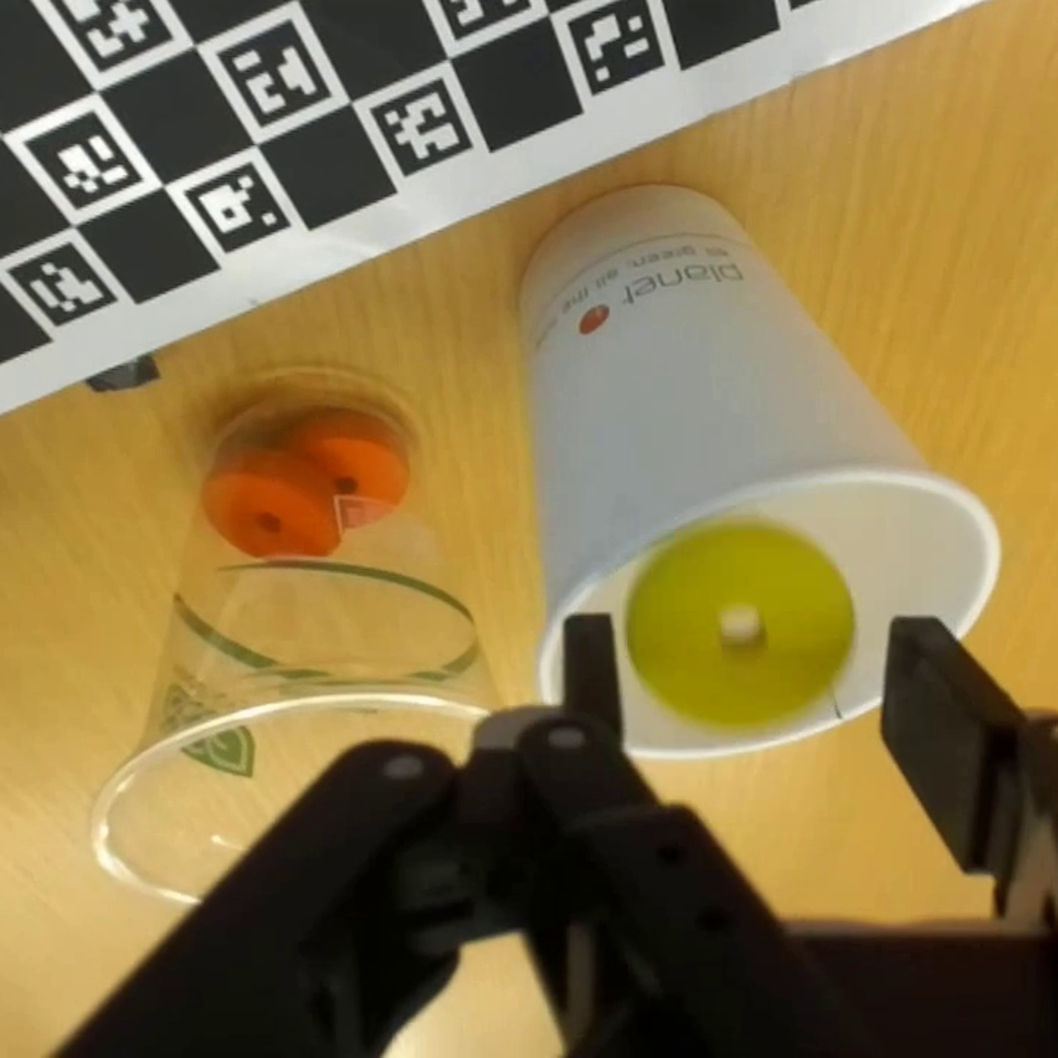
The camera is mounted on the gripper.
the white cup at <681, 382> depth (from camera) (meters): 0.192
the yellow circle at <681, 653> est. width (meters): 0.039
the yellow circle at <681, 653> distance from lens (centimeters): 18.5
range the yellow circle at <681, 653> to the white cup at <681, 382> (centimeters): 4.8
